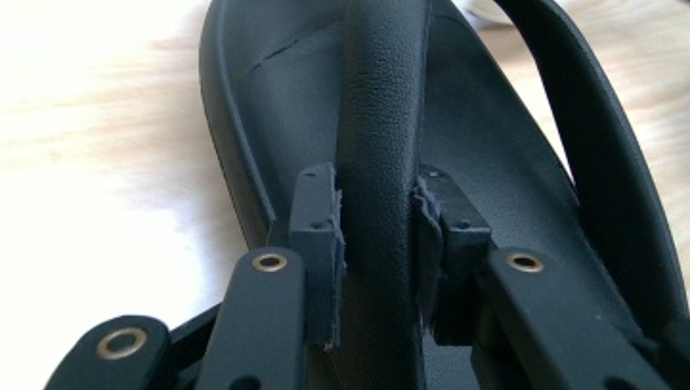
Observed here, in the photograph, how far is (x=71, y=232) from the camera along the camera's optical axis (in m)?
0.170

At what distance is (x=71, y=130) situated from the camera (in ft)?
0.613

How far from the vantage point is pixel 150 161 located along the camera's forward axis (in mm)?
193

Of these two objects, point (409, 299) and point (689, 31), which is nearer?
point (409, 299)

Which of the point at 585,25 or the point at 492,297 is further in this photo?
the point at 585,25

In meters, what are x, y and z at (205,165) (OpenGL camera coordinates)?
(-0.069, 0.015, -0.201)

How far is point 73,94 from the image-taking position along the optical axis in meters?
0.194

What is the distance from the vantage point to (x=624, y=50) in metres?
0.360

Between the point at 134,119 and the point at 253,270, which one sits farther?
the point at 134,119

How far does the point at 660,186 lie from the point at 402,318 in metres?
0.295

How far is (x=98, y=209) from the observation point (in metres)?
0.177

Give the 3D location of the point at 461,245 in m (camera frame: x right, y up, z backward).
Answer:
(0.022, -0.010, -0.080)

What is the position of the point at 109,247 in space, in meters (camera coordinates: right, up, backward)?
(-0.100, -0.022, -0.172)

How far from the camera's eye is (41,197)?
171mm

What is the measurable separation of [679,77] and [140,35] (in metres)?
0.429

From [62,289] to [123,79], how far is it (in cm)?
10.7

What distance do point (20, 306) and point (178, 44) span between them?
0.148m

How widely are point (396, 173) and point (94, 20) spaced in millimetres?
205

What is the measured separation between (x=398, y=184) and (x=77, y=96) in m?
0.177

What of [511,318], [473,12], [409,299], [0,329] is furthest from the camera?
[473,12]

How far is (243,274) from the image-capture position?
2.72 inches

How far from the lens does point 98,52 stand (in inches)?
8.16

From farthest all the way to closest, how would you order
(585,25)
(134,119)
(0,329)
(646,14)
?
(646,14), (585,25), (134,119), (0,329)
